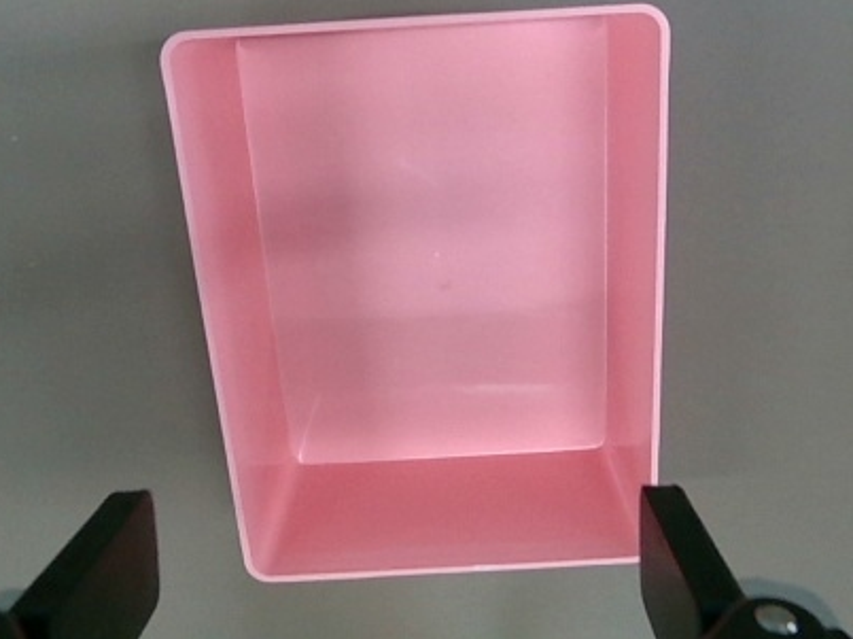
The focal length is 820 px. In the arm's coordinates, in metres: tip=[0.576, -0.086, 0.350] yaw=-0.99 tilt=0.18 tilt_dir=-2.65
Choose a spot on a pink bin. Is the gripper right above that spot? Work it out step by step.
Pink bin: pixel (427, 198)
Spot straight below the gripper: (437, 131)
Offset right in the image ~ -0.006 m
Offset up in the image ~ -0.042 m
Image right, in the arm's axes = (cos(yaw), sin(yaw)) = (cos(-0.99), sin(-0.99)) = (0.549, -0.836)
Image up, in the arm's axes = (-sin(yaw), cos(yaw)) = (0.836, 0.549)
Move = offset right * image right + offset up * image up = -0.006 * (0.549, -0.836) + (-0.042) * (0.836, 0.549) = (-0.038, -0.018) m
Target = tip + move = (0.576, -0.086) + (-0.038, -0.018) = (0.538, -0.104) m
Distance to move = sqrt((-0.038)**2 + (-0.018)**2) = 0.042 m
Lined up (within 0.02 m)? 0.042 >= 0.02, so no
